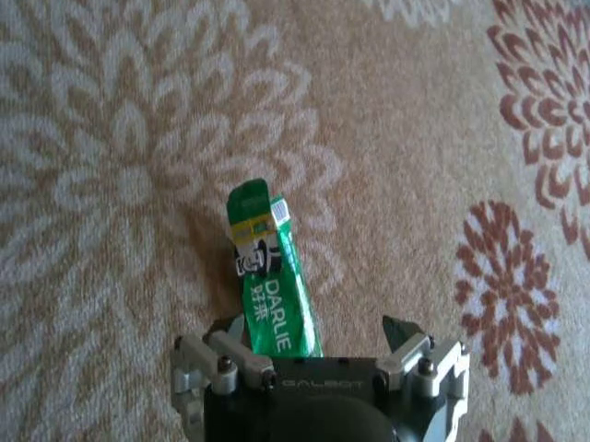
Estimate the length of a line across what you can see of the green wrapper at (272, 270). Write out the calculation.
Real size ≈ 5.5 cm
Edges: (241, 278), (300, 264)
Size in the image = √((300 - 241)² + (278 - 264)²) = 61 px
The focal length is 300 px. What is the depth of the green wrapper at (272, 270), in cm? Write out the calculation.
Depth = focal length × real size / size in the image = 300 × 5.5 / 61 = 27.0 cm
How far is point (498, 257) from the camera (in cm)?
42.8
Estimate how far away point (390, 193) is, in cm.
38.0
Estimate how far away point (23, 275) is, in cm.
22.9
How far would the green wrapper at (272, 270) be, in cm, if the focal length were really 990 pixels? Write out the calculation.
Depth = focal length × real size / size in the image = 990 × 5.5 / 61 = 89.3 cm
